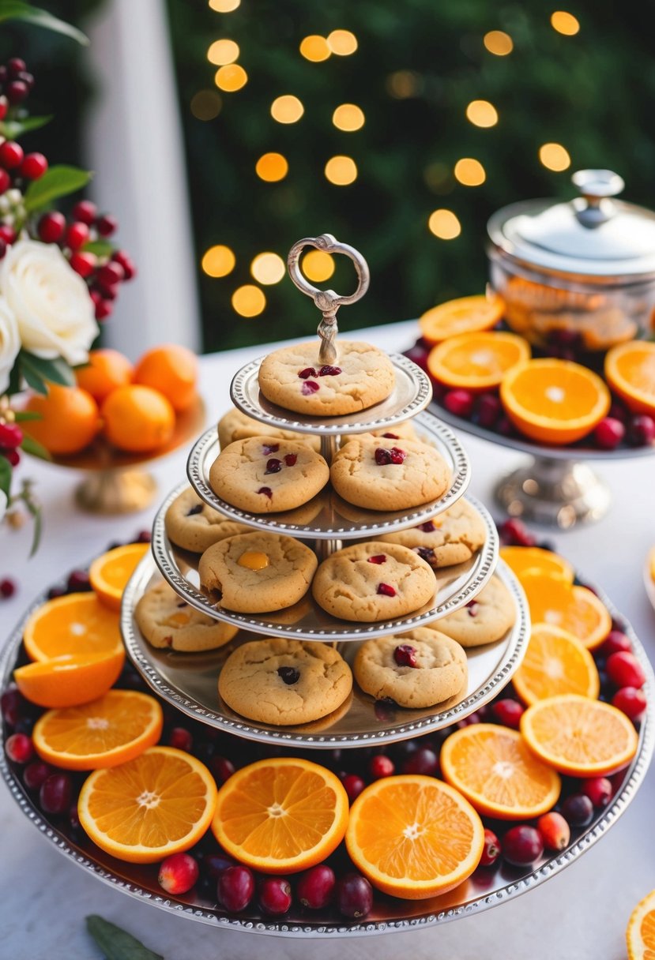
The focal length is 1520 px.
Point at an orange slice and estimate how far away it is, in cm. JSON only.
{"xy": [280, 814], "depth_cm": 86.2}
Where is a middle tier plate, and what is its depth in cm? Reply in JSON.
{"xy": [307, 608], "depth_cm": 85.6}
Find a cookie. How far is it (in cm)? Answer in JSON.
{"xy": [325, 380], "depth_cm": 83.2}
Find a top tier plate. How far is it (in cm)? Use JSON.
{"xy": [331, 426], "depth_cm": 80.8}
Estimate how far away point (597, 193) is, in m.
1.165
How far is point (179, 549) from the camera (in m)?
0.908
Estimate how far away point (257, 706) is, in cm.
84.3
